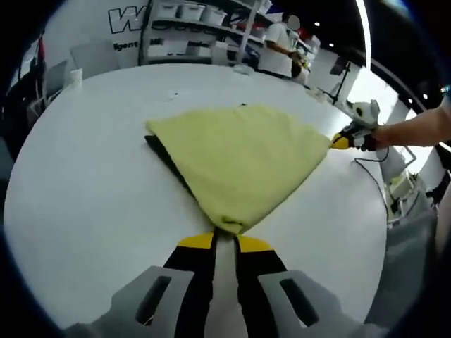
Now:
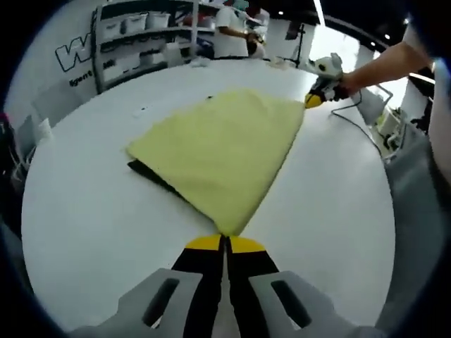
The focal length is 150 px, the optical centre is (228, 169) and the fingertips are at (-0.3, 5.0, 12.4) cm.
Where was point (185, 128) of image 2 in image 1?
[213, 125]
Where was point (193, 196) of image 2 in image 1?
[199, 192]
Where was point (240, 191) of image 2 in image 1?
[247, 202]
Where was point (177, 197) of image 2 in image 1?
[183, 187]
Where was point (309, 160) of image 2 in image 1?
[322, 198]
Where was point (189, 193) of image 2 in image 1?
[196, 188]
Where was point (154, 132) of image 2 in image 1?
[180, 118]
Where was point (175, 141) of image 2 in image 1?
[199, 134]
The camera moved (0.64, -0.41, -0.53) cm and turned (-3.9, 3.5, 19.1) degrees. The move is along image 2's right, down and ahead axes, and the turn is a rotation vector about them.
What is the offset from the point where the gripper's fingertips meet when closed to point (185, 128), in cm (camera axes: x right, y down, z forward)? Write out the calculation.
In image 1: (213, 125)
Lens distortion: small
With the camera's turn undone = (213, 125) rotated by (3.9, -3.5, -19.1) degrees = (188, 122)
Parallax in y = 122 - 128 = -6 px, too small to triangulate
Estimated depth ≈ 22.6 cm
Right of the camera ≈ -6.9 cm
Down from the camera ≈ -6.5 cm
From the fingertips = (right, down, depth) - fingertips = (-6.9, -6.5, 22.6) - (-0.3, 5.0, 12.4) = (-6.6, -11.5, 10.2) cm
Between the fingers? no
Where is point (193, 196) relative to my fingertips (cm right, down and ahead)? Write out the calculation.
In image 1: (199, 192)
Lens distortion: small
With the camera's turn undone = (199, 192) rotated by (3.9, -3.5, -19.1) degrees = (197, 192)
Parallax in x = 197 - 193 = 4 px, too small to triangulate
Estimated depth ≈ 15.1 cm
Right of the camera ≈ -3.7 cm
Down from the camera ≈ 2.9 cm
From the fingertips = (right, down, depth) - fingertips = (-3.7, 2.9, 15.1) - (-0.3, 5.0, 12.4) = (-3.4, -2.1, 2.7) cm
Between the fingers? no
